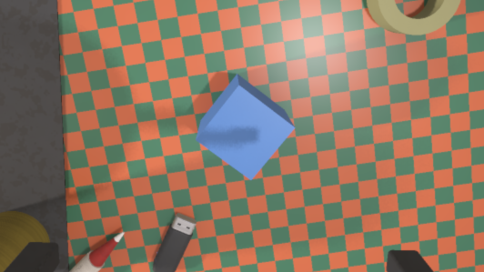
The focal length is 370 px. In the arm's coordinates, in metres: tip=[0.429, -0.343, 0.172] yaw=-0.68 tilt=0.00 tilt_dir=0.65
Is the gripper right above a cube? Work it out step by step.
Cube: pixel (244, 127)
Going straight down, the gripper lands at: (225, 131)
Offset right in the image ≈ 0.011 m
Offset up in the image ≈ 0.002 m
Image right, in the arm's axes = (cos(yaw), sin(yaw)) = (cos(-0.68), sin(-0.68)) = (0.778, -0.629)
Image up, in the arm's axes = (-sin(yaw), cos(yaw)) = (0.629, 0.778)
Move = offset right * image right + offset up * image up = 0.011 * (0.778, -0.629) + 0.002 * (0.629, 0.778) = (0.010, -0.005) m
Target = tip + move = (0.429, -0.343) + (0.010, -0.005) = (0.439, -0.348) m
Distance to move = sqrt(0.010^2 + (-0.005)^2) = 0.011 m
Lined up (within 0.02 m)? 0.011 < 0.02, so yes
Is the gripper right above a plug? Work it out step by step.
Plug: pixel (174, 246)
Going straight down, the gripper lands at: (225, 131)
Offset right in the image ≈ -0.036 m
Offset up in the image ≈ -0.099 m
Image right, in the arm's axes = (cos(yaw), sin(yaw)) = (cos(-0.68), sin(-0.68)) = (0.778, -0.629)
Image up, in the arm's axes = (-sin(yaw), cos(yaw)) = (0.629, 0.778)
Move = offset right * image right + offset up * image up = -0.036 * (0.778, -0.629) + (-0.099) * (0.629, 0.778) = (-0.090, -0.054) m
Target = tip + move = (0.429, -0.343) + (-0.090, -0.054) = (0.339, -0.397) m
Distance to move = sqrt((-0.090)^2 + (-0.054)^2) = 0.105 m
Lined up (within 0.02 m)? 0.105 >= 0.02, so no
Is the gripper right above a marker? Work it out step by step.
Marker: pixel (82, 271)
Going straight down, the gripper lands at: (225, 131)
Offset right in the image ≈ -0.101 m
Offset up in the image ≈ -0.117 m
Image right, in the arm's axes = (cos(yaw), sin(yaw)) = (cos(-0.68), sin(-0.68)) = (0.778, -0.629)
Image up, in the arm's axes = (-sin(yaw), cos(yaw)) = (0.629, 0.778)
Move = offset right * image right + offset up * image up = -0.101 * (0.778, -0.629) + (-0.117) * (0.629, 0.778) = (-0.152, -0.027) m
Target = tip + move = (0.429, -0.343) + (-0.152, -0.027) = (0.277, -0.370) m
Distance to move = sqrt((-0.152)^2 + (-0.027)^2) = 0.154 m
Lined up (within 0.02 m)? 0.154 >= 0.02, so no
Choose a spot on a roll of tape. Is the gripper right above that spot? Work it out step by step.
Roll of tape: pixel (438, 0)
Going straight down, the gripper lands at: (225, 131)
Offset right in the image ≈ 0.132 m
Offset up in the image ≈ 0.080 m
Image right, in the arm's axes = (cos(yaw), sin(yaw)) = (cos(-0.68), sin(-0.68)) = (0.778, -0.629)
Image up, in the arm's axes = (-sin(yaw), cos(yaw)) = (0.629, 0.778)
Move = offset right * image right + offset up * image up = 0.132 * (0.778, -0.629) + 0.080 * (0.629, 0.778) = (0.153, -0.021) m
Target = tip + move = (0.429, -0.343) + (0.153, -0.021) = (0.582, -0.364) m
Distance to move = sqrt(0.153^2 + (-0.021)^2) = 0.154 m
Lined up (within 0.02 m)? 0.154 >= 0.02, so no
